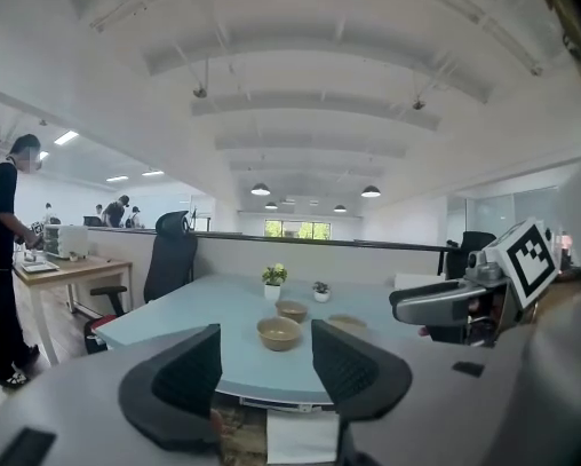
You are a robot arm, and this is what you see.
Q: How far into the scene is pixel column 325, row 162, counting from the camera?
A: Its depth is about 469.9 centimetres.
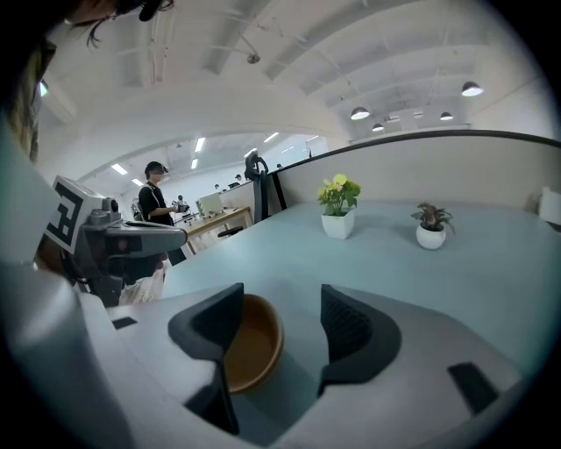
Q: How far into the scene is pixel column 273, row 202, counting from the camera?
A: Its depth is about 102.7 centimetres.
